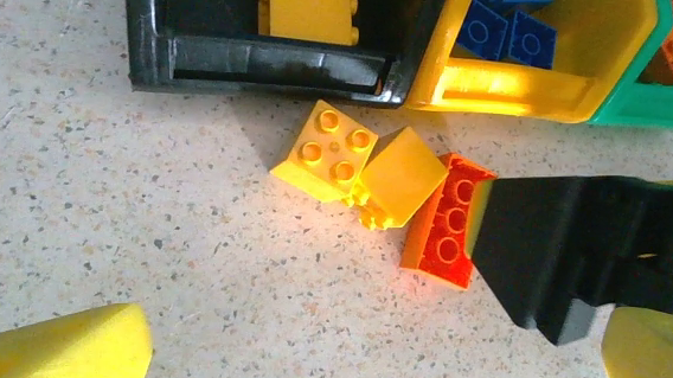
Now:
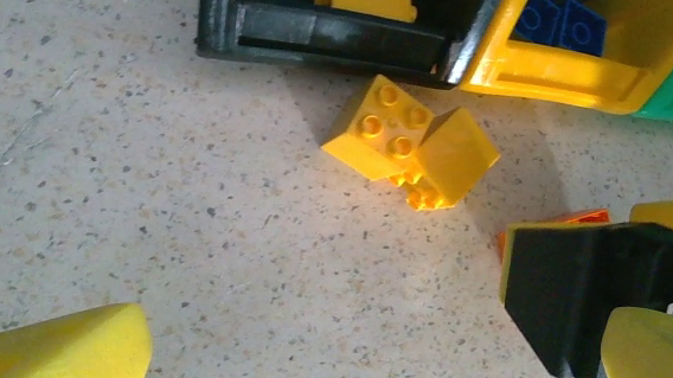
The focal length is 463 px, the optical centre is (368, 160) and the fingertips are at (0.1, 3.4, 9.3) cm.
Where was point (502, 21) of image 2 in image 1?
[441, 41]
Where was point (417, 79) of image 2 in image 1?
[362, 101]
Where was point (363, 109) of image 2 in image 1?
[303, 136]
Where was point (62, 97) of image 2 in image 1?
out of view
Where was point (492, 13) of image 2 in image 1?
[429, 34]
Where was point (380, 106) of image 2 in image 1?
[321, 132]
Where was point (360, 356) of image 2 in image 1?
out of view
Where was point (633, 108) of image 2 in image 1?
[584, 116]
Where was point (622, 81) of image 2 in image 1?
[571, 91]
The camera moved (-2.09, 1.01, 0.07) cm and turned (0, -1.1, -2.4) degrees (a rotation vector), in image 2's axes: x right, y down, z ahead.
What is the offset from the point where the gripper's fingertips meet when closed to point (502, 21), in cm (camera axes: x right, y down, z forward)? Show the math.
In image 1: (441, 41)
Lens distortion: small
With the camera's turn undone = (441, 41) rotated by (0, 1.1, 2.4) degrees = (455, 44)
Shift in x = 455 − 502 = -47 px
Pixels from centre = 455 − 368 = 87 px
Depth = (focal length × move right − pixels from centre × move ahead) / shift = (463 × (-2.09) − 87 × 0.07) / (-47) = (-967.67 − 6.09) / (-47) = -973.76 / (-47) = 20.7 cm
Right of the camera = (x − centre x) × depth / focal length = (502 − 368) × 20.7 / 463 = 6.0 cm
Down from the camera = (y − centre y) × depth / focal length = (21 − 160) × 20.7 / 463 = -6.2 cm
Offset = (right, down, depth) − fingertips = (6.0, -6.2, 20.7) − (0.1, 3.4, 9.3) = (5.9, -9.6, 11.4) cm
Between the fingers? no
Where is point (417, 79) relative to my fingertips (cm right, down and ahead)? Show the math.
In image 1: (362, 101)
Lens distortion: small
With the camera's turn undone = (362, 101) rotated by (0, 1.1, 2.4) degrees = (373, 101)
Shift in x = 373 − 417 = -44 px
Pixels from centre = 373 − 368 = 5 px
Depth = (focal length × move right − pixels from centre × move ahead) / shift = (463 × (-2.09) − 5 × 0.07) / (-44) = (-967.67 − 0.35) / (-44) = -968.02 / (-44) = 22.0 cm
Right of the camera = (x − centre x) × depth / focal length = (417 − 368) × 22.0 / 463 = 2.3 cm
Down from the camera = (y − centre y) × depth / focal length = (79 − 160) × 22.0 / 463 = -3.8 cm
Offset = (right, down, depth) − fingertips = (2.3, -3.8, 22.0) − (0.1, 3.4, 9.3) = (2.2, -7.2, 12.7) cm
Between the fingers? no
